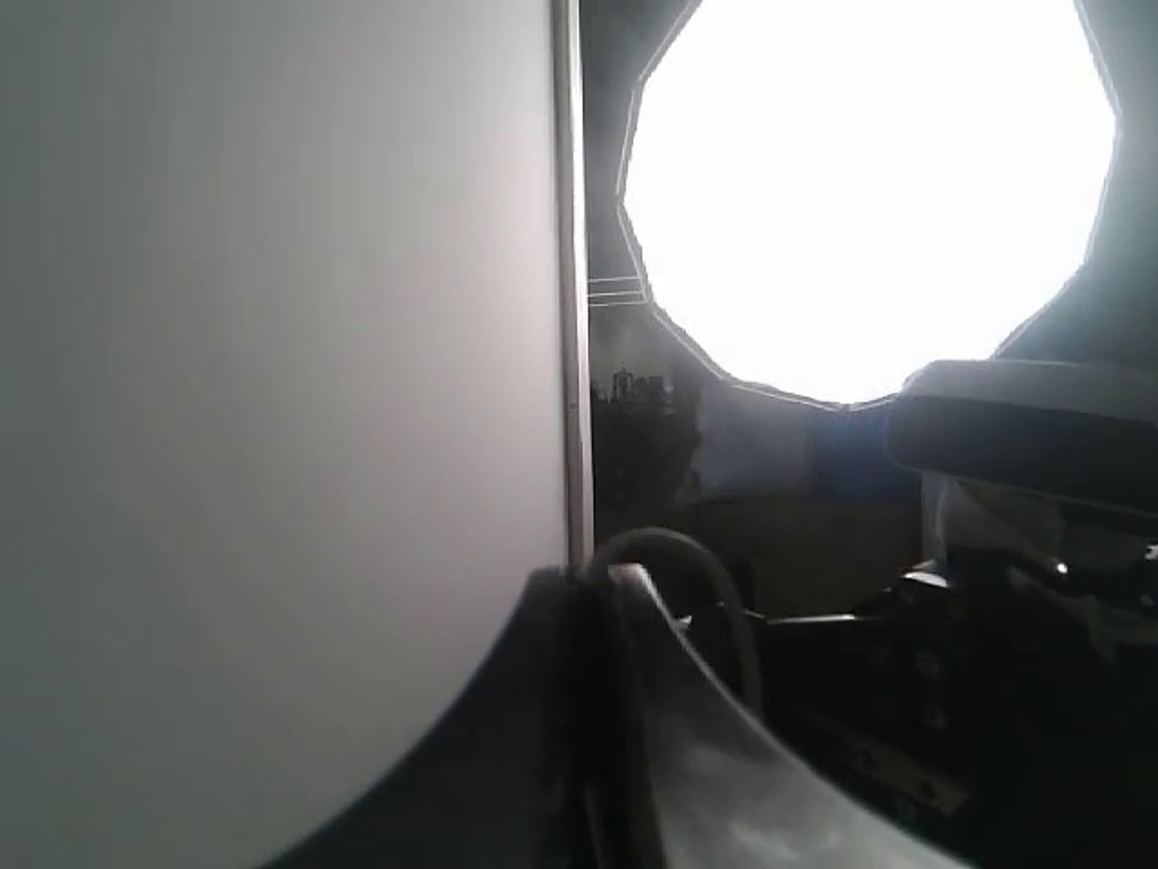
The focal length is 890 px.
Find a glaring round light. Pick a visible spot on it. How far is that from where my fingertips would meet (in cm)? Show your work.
Where the fingertips would meet: at (588, 630), depth ~ 12.0 cm
Glaring round light: at (865, 180), depth ~ 148.2 cm
Forward = object depth - fingertip depth = 148.2 - 12.0 = 136.2 cm
Right of the fingertips ~ 47.8 cm
Down from the fingertips ~ -38.5 cm
Total distance = sqrt(forward**2 + right**2 + down**2) = sqrt(136.2**2 + 47.8**2 + (-38.5)**2) = 149.4 cm
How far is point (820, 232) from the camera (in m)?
1.551
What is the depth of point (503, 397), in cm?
119.9
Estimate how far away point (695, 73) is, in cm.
155.0
